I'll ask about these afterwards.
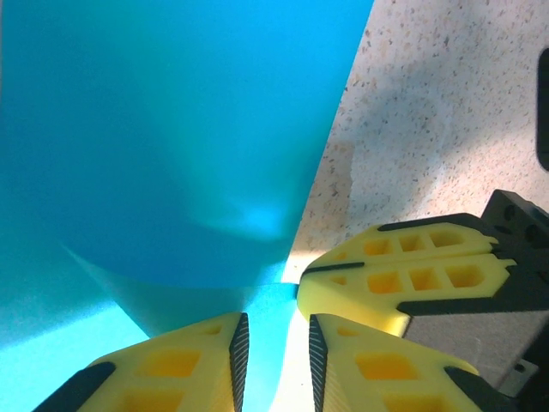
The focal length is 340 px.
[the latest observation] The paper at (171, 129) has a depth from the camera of 0.088 metres.
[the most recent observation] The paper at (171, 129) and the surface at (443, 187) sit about 0.179 metres from each other.
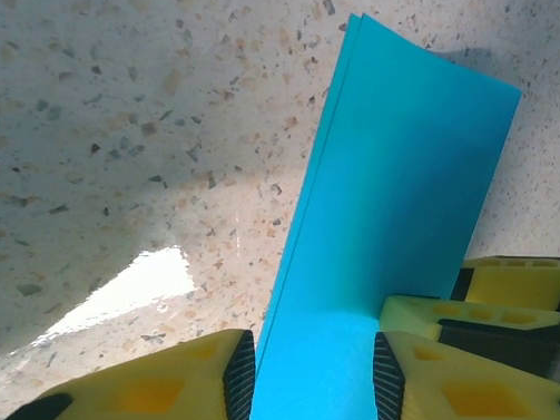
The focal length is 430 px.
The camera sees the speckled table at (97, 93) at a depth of 0.087 metres.
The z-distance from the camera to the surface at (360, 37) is 0.124 metres.
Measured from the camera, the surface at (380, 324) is 0.172 metres away.
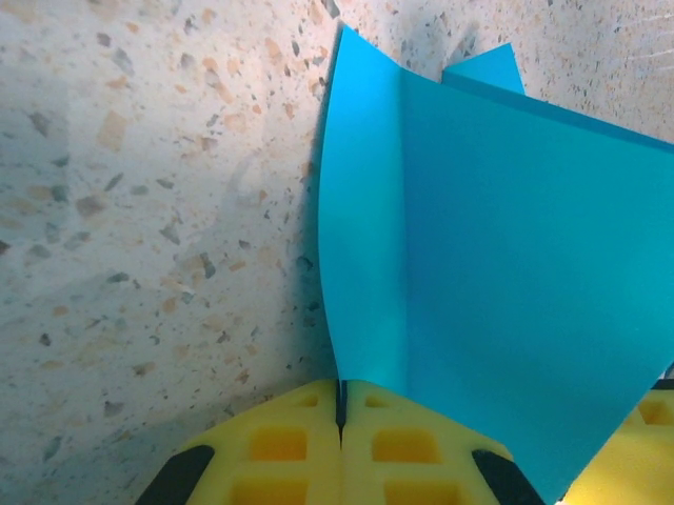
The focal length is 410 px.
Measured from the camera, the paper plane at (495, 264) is 0.087 metres away.
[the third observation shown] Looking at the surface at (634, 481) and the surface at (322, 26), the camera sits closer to the surface at (322, 26).
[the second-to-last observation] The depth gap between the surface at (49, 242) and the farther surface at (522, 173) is 0.146 metres.
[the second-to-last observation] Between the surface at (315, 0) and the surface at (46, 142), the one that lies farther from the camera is the surface at (315, 0).
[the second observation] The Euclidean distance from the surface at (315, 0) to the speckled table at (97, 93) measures 0.060 metres.
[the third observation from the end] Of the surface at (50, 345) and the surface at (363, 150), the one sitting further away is the surface at (363, 150).
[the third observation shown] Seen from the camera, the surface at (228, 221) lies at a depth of 0.074 metres.
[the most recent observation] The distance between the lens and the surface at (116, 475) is 0.068 metres.
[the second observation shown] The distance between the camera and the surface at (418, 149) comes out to 0.154 metres.
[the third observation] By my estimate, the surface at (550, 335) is 0.084 metres from the camera.
